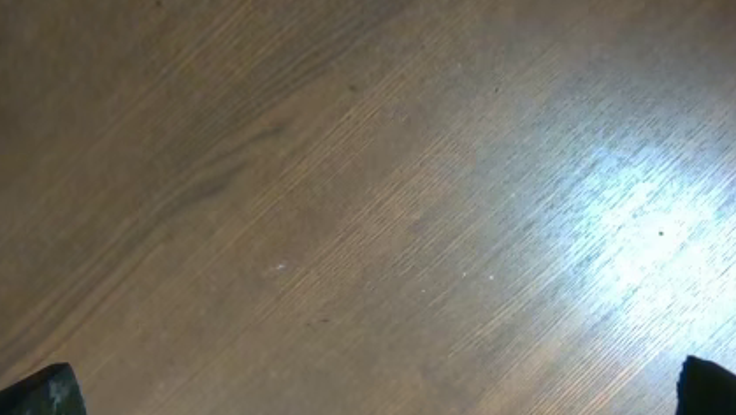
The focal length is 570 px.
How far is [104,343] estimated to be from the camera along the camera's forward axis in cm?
35.2

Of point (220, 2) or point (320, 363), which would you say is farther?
point (320, 363)

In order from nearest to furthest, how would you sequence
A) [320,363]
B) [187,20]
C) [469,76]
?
[187,20] → [469,76] → [320,363]

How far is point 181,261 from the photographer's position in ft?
1.141

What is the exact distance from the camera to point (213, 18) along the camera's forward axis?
1.065ft

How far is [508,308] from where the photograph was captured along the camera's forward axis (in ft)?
1.239

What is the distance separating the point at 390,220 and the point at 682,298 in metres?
0.209

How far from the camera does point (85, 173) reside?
33.2cm

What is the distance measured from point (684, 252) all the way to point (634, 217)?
0.146 feet

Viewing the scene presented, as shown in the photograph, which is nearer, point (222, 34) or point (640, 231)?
point (222, 34)

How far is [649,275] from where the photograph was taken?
0.385 metres

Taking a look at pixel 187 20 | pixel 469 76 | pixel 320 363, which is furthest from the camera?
pixel 320 363

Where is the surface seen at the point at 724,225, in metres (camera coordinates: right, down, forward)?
(0.239, 0.012, 0.384)

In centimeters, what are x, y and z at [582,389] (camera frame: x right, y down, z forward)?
(14.6, 12.4, 39.5)

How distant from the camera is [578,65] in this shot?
353 mm

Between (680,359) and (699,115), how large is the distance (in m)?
0.168

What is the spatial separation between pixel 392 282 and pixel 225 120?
14.4 centimetres

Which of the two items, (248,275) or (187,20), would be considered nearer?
(187,20)

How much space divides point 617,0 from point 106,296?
1.191 ft

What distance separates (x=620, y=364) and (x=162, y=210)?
0.319 m

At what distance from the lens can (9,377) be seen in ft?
1.144

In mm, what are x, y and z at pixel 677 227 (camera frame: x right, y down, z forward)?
(205, 13, 381)

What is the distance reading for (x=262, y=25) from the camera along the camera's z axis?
0.329m
